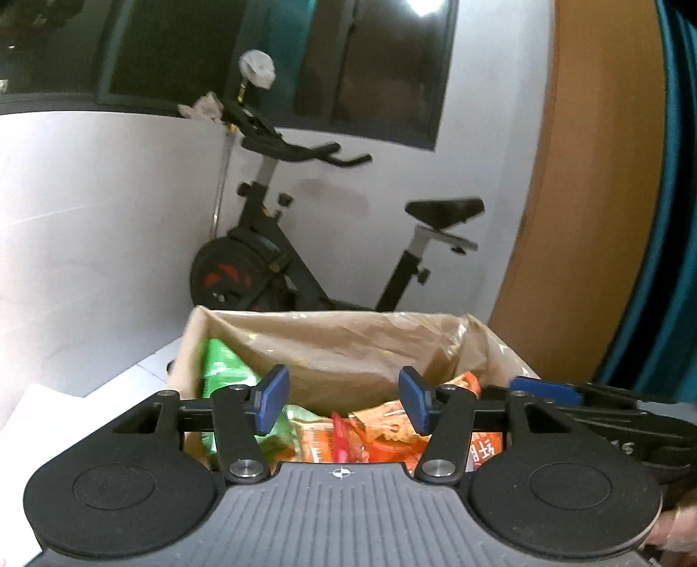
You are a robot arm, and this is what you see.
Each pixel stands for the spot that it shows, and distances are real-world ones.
Point (367, 216) lies at a distance from point (140, 235) of about ninety-one centimetres.
The Euclidean distance from point (444, 260) to point (121, 322) measures one hundred thirty-one centimetres.
In terms of distance to the camera, between point (444, 260) and point (140, 235) the larger belongs to point (444, 260).
When point (531, 416) and point (204, 60) are compared by camera distance, the farther is point (204, 60).
In terms of distance to the camera, between point (121, 322) and point (84, 140) the larger belongs to point (121, 322).
The estimated depth of point (367, 216) from the camera is one hundred thirty centimetres.
The distance of point (84, 140) from point (531, 416) is about one hundred eighteen centimetres.
